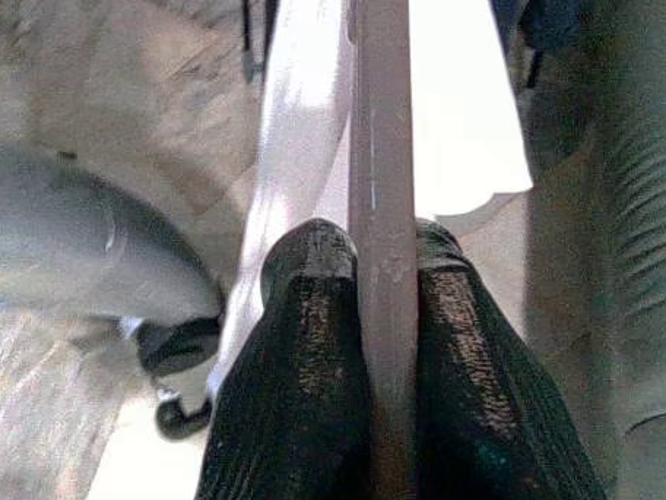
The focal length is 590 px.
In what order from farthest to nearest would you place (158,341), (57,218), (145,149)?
(145,149) > (158,341) > (57,218)

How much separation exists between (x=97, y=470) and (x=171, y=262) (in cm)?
51.2

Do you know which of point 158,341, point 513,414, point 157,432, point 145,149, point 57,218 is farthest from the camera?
point 145,149

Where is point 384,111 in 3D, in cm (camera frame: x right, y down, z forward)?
(0.7, -1.9, 7.8)

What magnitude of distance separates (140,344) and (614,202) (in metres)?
0.472

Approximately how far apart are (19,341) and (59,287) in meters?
0.639

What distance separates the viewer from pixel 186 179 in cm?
99.8

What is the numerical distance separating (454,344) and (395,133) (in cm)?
2.9

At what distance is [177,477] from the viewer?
79.7cm

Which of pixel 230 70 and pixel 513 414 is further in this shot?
pixel 230 70

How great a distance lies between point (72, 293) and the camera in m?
0.376

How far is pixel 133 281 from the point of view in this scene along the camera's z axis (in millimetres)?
406

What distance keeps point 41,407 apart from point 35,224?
0.633m

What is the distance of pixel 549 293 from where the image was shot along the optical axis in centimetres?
86.9

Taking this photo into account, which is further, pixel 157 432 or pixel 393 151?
pixel 157 432

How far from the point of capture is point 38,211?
33.4 centimetres

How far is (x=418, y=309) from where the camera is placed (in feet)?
0.229

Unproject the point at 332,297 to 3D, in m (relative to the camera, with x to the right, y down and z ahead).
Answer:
(0.000, 0.005, 0.070)

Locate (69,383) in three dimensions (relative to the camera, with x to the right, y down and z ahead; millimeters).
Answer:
(-387, 195, 873)

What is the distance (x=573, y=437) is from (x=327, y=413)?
0.025 metres

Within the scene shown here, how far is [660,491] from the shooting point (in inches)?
17.84

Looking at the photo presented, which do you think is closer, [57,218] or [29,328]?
[57,218]

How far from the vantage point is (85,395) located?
86.3 centimetres
